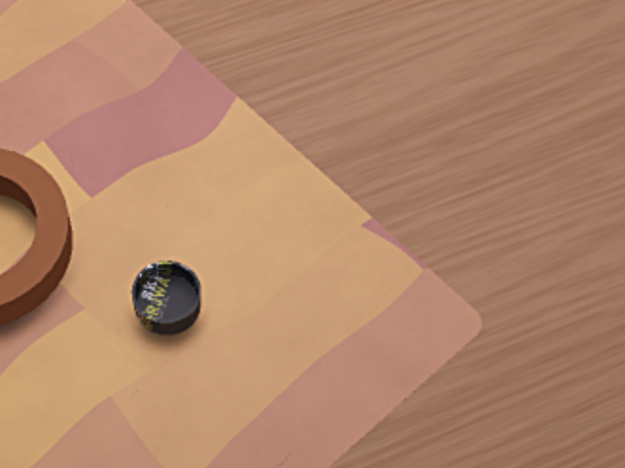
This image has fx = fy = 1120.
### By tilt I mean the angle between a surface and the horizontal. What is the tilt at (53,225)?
Approximately 0 deg.

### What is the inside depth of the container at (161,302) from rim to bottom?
Approximately 1.4 cm.

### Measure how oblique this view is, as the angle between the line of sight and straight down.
Approximately 30 deg.

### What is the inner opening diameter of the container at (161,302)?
Approximately 3.7 cm.

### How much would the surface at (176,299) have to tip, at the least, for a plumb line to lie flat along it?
Approximately 90 deg.

